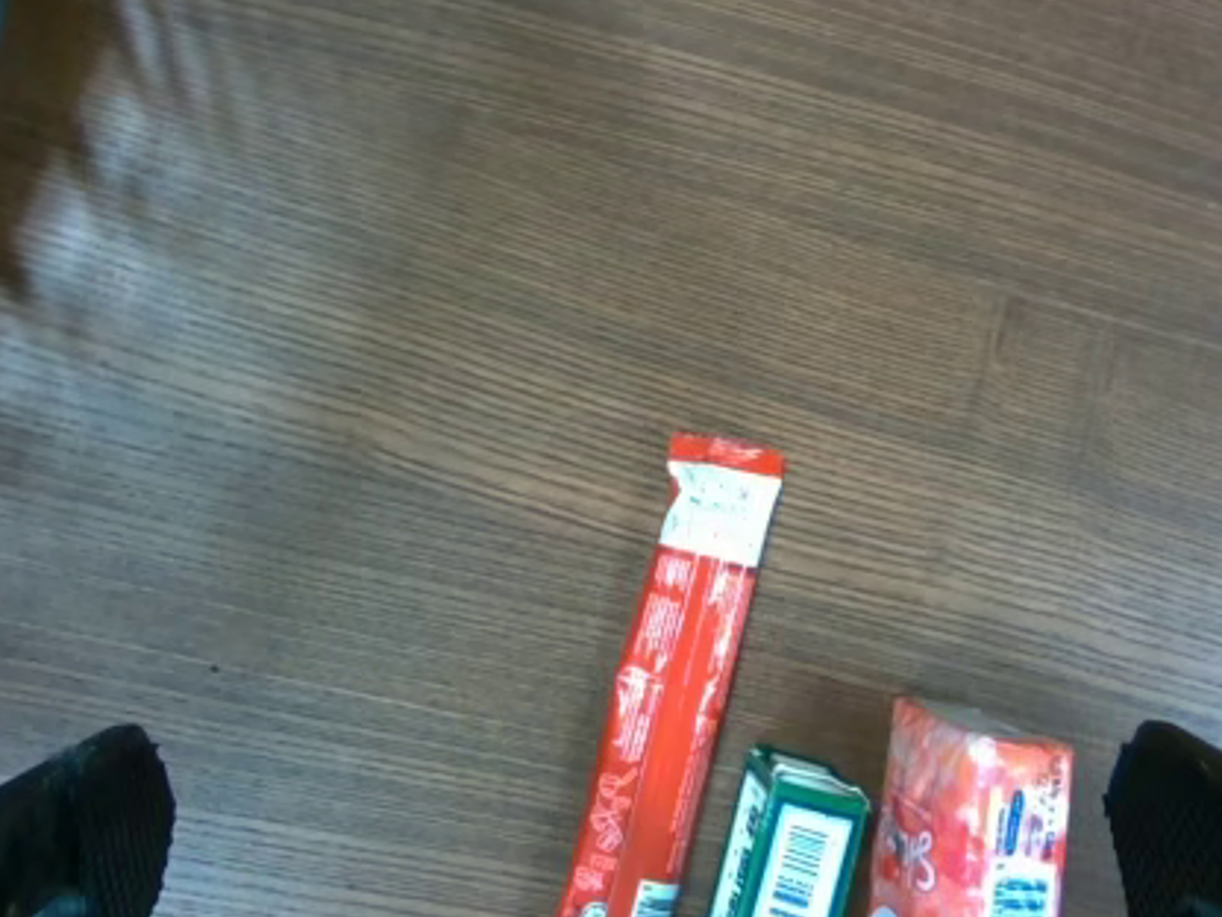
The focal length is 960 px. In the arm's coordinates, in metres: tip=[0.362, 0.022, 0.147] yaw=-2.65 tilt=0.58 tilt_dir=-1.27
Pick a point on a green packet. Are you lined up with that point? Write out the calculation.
Green packet: pixel (797, 824)
Going straight down, the gripper lands at: (563, 632)
Gap right in the picture ≈ 0.054 m
Gap up in the picture ≈ -0.041 m
Picture right, in the arm's axes = (cos(yaw), sin(yaw)) = (cos(-2.65), sin(-2.65)) = (-0.882, -0.472)
Picture up, in the arm's axes = (-sin(yaw), cos(yaw)) = (0.472, -0.882)
Move = gap right · picture right + gap up · picture up = 0.054 · (-0.882, -0.472) + (-0.041) · (0.472, -0.882) = (-0.067, 0.011) m
Target = tip + move = (0.362, 0.022) + (-0.067, 0.011) = (0.295, 0.033) m
Distance to move = √((-0.067)² + 0.011²) = 0.068 m
Lined up (within 0.02 m)? 0.068 ≥ 0.02, so no
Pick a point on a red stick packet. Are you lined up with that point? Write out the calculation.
Red stick packet: pixel (724, 471)
Going straight down, the gripper lands at: (563, 632)
Gap right in the picture ≈ 0.041 m
Gap up in the picture ≈ 0.043 m
Picture right, in the arm's axes = (cos(yaw), sin(yaw)) = (cos(-2.65), sin(-2.65)) = (-0.882, -0.472)
Picture up, in the arm's axes = (-sin(yaw), cos(yaw)) = (0.472, -0.882)
Move = gap right · picture right + gap up · picture up = 0.041 · (-0.882, -0.472) + 0.043 · (0.472, -0.882) = (-0.016, -0.057) m
Target = tip + move = (0.362, 0.022) + (-0.016, -0.057) = (0.346, -0.035) m
Distance to move = √((-0.016)² + (-0.057)²) = 0.059 m
Lined up (within 0.02 m)? 0.059 ≥ 0.02, so no
